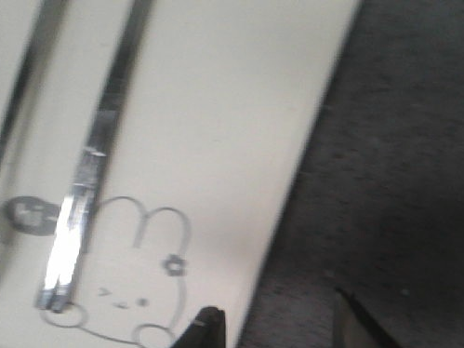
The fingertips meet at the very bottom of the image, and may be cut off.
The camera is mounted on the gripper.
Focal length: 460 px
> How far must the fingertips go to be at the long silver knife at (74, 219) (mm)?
148
